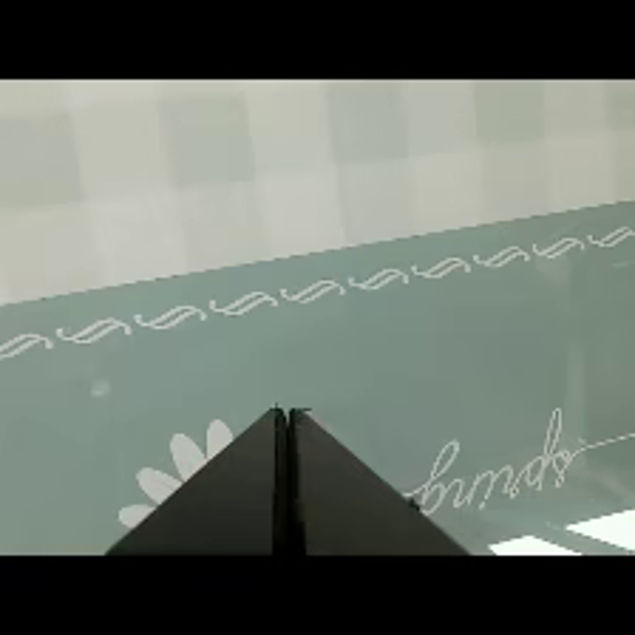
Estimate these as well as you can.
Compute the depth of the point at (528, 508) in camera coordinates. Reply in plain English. The range from the camera to the point at (528, 508) is 0.381 m.
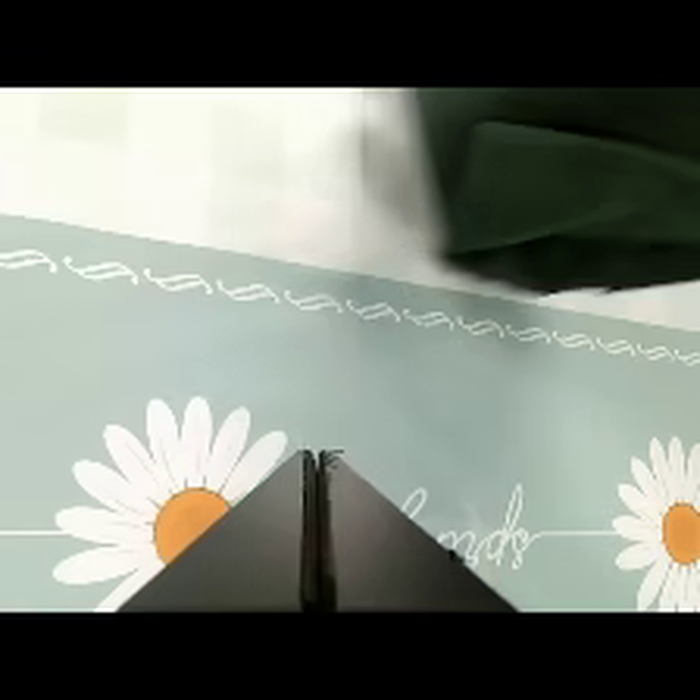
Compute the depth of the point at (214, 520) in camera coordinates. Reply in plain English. The range from the camera to the point at (214, 520) is 0.337 m.
